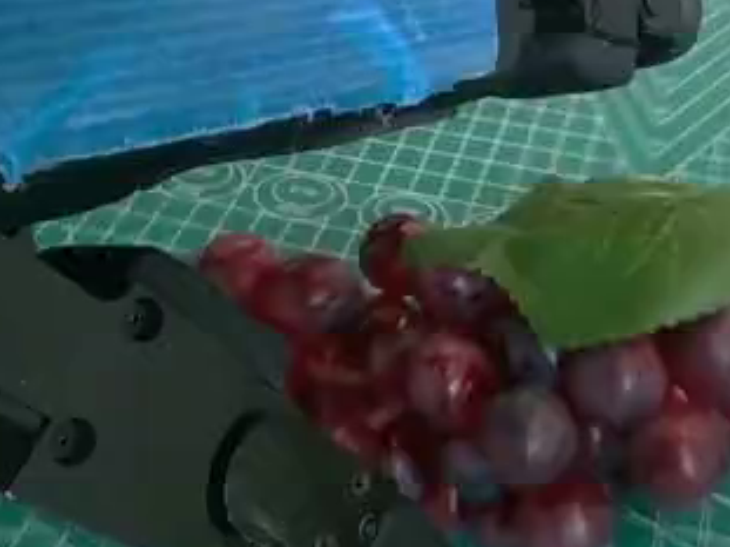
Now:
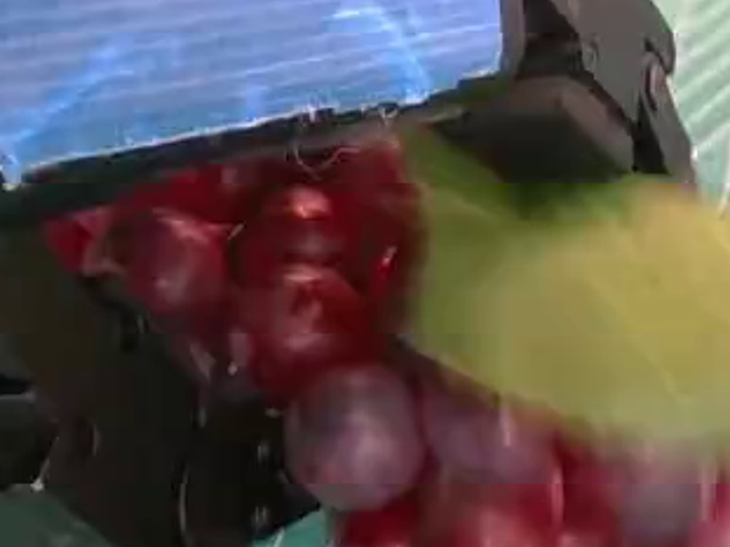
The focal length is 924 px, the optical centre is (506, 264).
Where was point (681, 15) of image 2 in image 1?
hidden
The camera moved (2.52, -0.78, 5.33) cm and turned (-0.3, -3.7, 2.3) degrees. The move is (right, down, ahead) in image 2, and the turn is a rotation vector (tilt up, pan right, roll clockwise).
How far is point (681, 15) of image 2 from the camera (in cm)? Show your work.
In image 1: hidden, so can't triangulate
Estimated depth ≈ 26.7 cm
